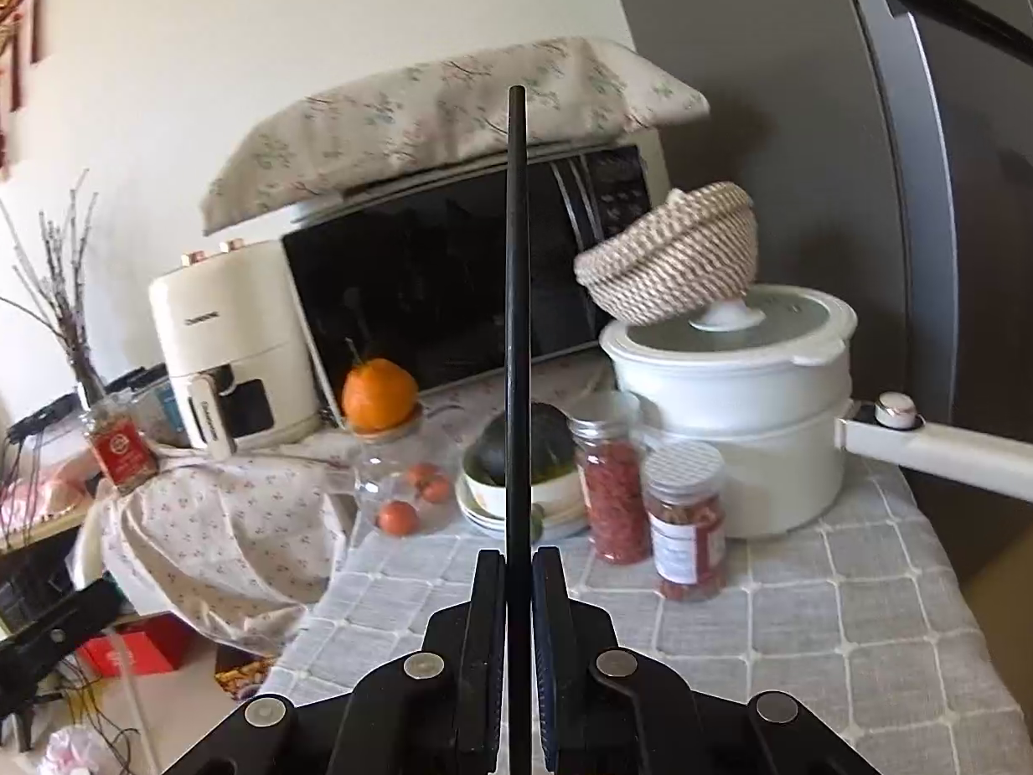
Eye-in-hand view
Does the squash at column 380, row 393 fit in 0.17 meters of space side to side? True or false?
true

